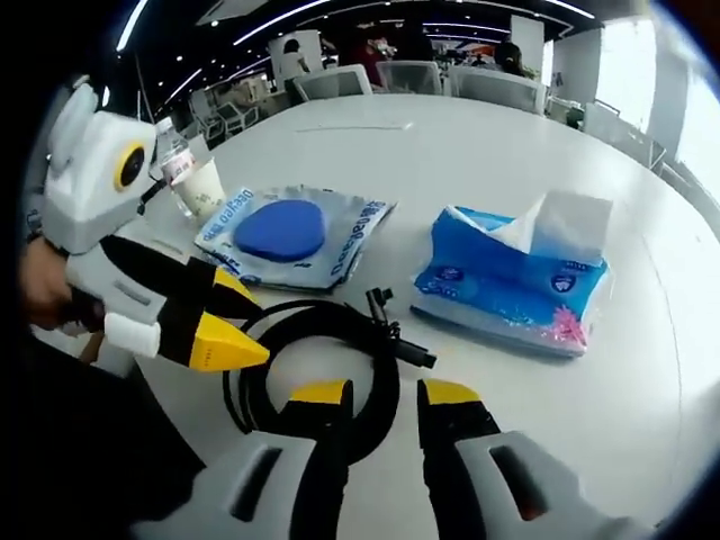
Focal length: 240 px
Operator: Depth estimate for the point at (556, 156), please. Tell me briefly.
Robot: It's roughly 38.5 cm from the lens.
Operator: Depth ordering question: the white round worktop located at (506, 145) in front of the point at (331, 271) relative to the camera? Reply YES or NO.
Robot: NO
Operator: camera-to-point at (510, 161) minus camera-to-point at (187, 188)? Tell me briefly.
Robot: The gap is 11.8 cm.
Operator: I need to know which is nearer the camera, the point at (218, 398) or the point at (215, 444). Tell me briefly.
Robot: Pretty sure it's the point at (215, 444).
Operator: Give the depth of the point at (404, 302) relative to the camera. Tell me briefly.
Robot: Approximately 18.0 cm.
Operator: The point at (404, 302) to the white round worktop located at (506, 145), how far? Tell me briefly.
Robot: They're about 44.5 cm apart.
